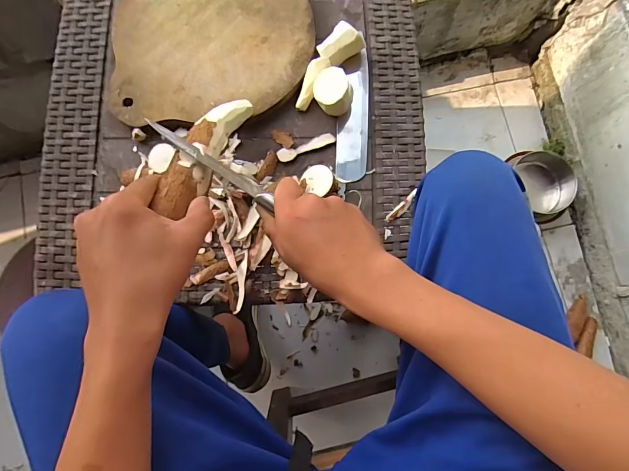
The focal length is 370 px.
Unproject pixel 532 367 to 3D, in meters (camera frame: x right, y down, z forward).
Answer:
(0.138, 0.084, 0.230)

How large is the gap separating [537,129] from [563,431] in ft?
2.934

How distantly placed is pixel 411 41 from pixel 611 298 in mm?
759

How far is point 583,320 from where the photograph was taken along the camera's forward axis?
2.650ft

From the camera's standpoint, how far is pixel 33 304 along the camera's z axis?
13.11 inches

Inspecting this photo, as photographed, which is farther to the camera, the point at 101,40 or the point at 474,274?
the point at 101,40

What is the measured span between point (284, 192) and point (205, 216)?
0.220 ft

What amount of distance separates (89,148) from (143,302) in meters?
0.288

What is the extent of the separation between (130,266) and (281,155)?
23.9 centimetres

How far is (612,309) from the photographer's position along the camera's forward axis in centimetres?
81.7

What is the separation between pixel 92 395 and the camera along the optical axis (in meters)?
0.228

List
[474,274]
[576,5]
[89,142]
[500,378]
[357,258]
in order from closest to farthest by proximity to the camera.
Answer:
[500,378] → [357,258] → [474,274] → [89,142] → [576,5]

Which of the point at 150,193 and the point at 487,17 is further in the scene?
the point at 487,17

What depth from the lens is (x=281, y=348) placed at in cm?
82.7

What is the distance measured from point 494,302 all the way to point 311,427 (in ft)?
1.869

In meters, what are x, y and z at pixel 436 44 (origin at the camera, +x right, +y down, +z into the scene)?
(0.286, -0.448, 0.854)

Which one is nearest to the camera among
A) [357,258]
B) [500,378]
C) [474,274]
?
[500,378]

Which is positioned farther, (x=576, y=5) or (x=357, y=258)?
(x=576, y=5)

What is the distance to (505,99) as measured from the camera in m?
0.924

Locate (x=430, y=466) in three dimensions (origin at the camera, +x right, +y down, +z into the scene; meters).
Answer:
(0.095, 0.190, 0.299)

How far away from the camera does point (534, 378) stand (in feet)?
0.742

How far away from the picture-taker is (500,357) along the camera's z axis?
237 mm

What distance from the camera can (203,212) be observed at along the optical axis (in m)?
0.295
